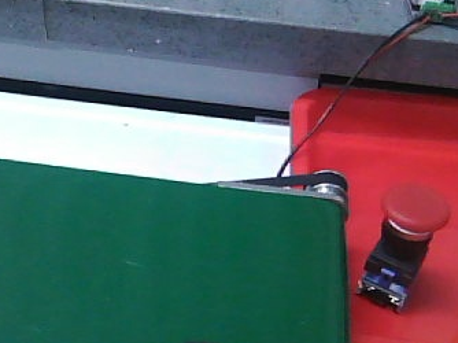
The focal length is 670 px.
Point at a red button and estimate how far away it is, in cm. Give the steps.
Pixel: (414, 207)
Endpoints: (383, 209), (449, 209)
Apparent size = 449 - 383 = 66 px
Real size: about 3.6 cm
Depth = focal length * real size / apparent size = 670 * 3.6 / 66 = 36.5 cm
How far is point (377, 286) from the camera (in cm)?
41.7
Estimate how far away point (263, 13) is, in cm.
50.6
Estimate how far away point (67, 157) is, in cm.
53.1
